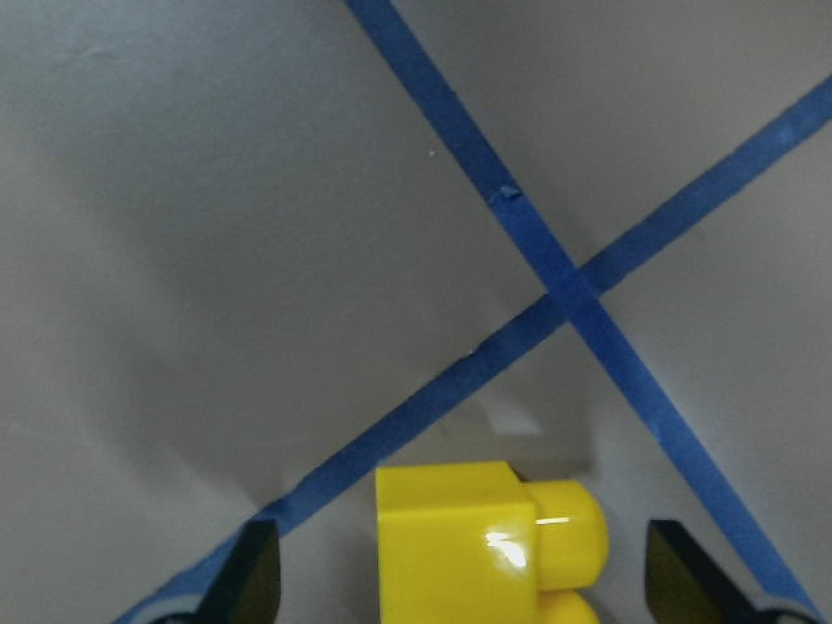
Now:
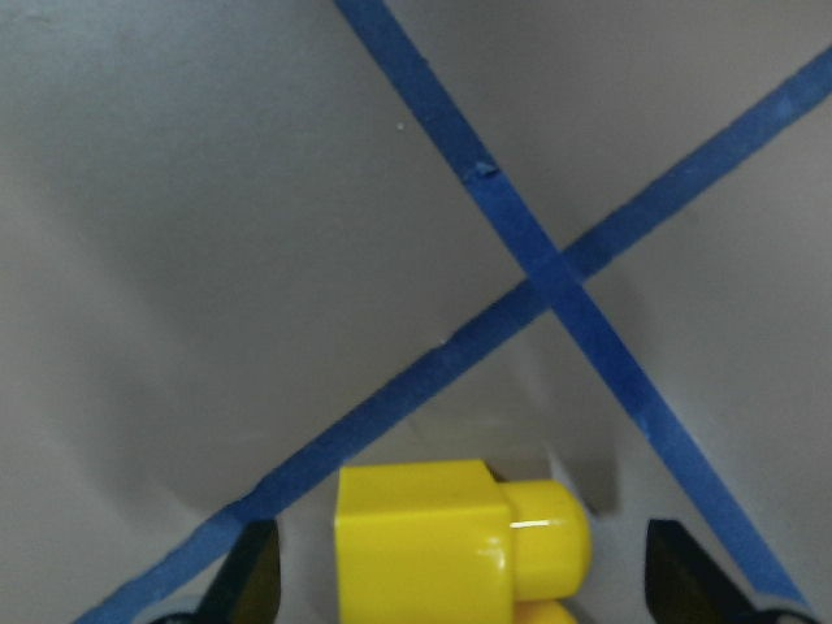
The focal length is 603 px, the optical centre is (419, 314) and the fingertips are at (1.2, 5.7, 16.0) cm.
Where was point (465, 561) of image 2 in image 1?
[494, 554]
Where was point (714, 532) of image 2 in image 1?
[721, 530]
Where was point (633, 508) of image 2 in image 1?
[646, 507]
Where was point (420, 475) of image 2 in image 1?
[450, 475]
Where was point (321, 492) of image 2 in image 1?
[359, 490]
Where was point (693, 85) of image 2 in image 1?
[700, 114]
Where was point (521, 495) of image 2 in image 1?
[545, 494]
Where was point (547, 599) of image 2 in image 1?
[567, 589]
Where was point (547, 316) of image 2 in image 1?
[567, 328]
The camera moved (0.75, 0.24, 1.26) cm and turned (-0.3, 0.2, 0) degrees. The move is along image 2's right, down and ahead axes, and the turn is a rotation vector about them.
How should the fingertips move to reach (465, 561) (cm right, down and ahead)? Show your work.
Match in image 1: (494, 554)
Lens distortion: small
Without the rotation = (494, 554) rotated by (0.3, -0.2, 0) degrees = (492, 550)
Parallax in x = 492 − 465 = 27 px
Pixels from centre = 492 − 419 = 73 px
Depth = (focal length × move right − pixels from centre × move ahead) / parallax = (603 × 0.75 − 73 × 1.26) / 27 = (452.25 − 91.98) / 27 = 360.27 / 27 = 13.3 cm
Right of the camera = (x − centre x) × depth / focal length = (465 − 419) × 13.3 / 603 = 1.0 cm
Down from the camera = (y − centre y) × depth / focal length = (561 − 314) × 13.3 / 603 = 5.4 cm
From the fingertips = (right, down, depth) − fingertips = (1.0, 5.4, 13.3) − (1.2, 5.7, 16.0) = (-0.2, -0.3, -2.7) cm
Would closing now pinch that exact spot? maybe
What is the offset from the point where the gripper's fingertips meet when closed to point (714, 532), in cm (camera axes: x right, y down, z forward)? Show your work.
Match in image 1: (721, 530)
Lens distortion: small
Without the rotation = (721, 530) rotated by (0.3, -0.2, 0) degrees = (718, 526)
Parallax in y = 526 − 532 = -6 px, too small to triangulate
Depth by eye ≈ 16.7 cm
Right of the camera = (x − centre x) × depth / focal length = (714 − 419) × 16.7 / 603 = 8.2 cm
Down from the camera = (y − centre y) × depth / focal length = (532 − 314) × 16.7 / 603 = 6.0 cm
From the fingertips = (right, down, depth) − fingertips = (8.2, 6.0, 16.7) − (1.2, 5.7, 16.0) = (7.0, 0.3, 0.7) cm
Would closing now pinch that exact spot? no
